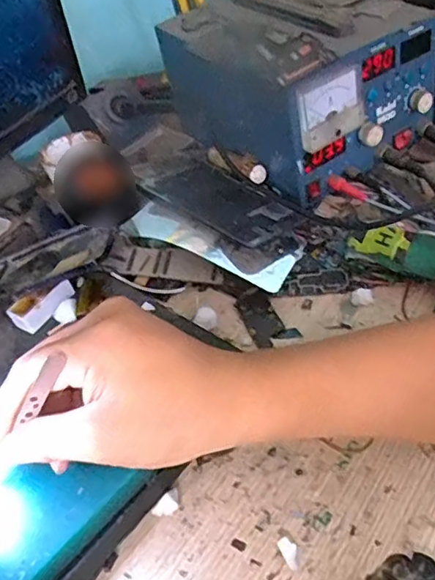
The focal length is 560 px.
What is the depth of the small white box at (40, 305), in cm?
45.0
